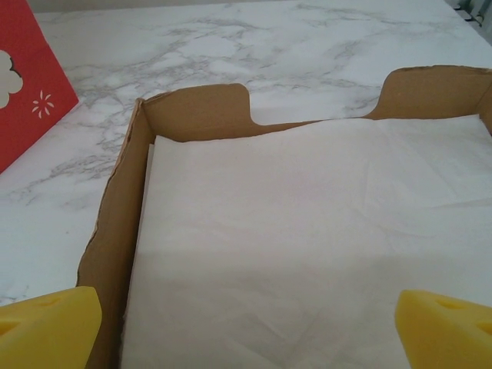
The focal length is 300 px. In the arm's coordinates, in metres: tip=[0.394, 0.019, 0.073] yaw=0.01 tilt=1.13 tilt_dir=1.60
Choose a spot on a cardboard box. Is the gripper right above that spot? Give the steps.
Cardboard box: at (202, 113)
Spot straight below the gripper: (250, 331)
Offset right in the image ~ -0.027 m
Offset up in the image ~ 0.113 m
Image right, in the arm's axes = (cos(yaw), sin(yaw)) = (cos(0.01), sin(0.01)) = (1.000, 0.010)
Image up, in the arm's axes = (-sin(yaw), cos(yaw)) = (-0.010, 1.000)
Move = offset right * image right + offset up * image up = -0.027 * (1.000, 0.010) + 0.113 * (-0.010, 1.000) = (-0.028, 0.113) m
Goal = tip + move = (0.394, 0.019) + (-0.028, 0.113) = (0.366, 0.132) m
Distance to move = sqrt((-0.028)**2 + 0.113**2) = 0.116 m
Lined up (within 0.02 m)? 0.116 >= 0.02, so no
